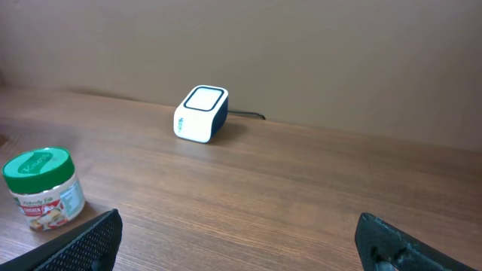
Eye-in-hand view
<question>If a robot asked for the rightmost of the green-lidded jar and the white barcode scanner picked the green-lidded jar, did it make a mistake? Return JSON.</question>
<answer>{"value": "yes"}</answer>
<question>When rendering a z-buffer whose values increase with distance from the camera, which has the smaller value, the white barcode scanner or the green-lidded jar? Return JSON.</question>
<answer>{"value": "the green-lidded jar"}</answer>
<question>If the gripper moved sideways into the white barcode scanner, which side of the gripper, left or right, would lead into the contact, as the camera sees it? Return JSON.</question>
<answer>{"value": "left"}</answer>
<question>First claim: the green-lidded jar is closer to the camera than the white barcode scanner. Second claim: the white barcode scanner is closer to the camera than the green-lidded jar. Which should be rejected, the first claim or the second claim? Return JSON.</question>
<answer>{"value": "the second claim"}</answer>
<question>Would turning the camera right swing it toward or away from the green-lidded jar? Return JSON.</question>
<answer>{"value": "away from"}</answer>
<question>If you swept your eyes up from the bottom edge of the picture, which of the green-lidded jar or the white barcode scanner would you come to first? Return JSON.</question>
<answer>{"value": "the green-lidded jar"}</answer>
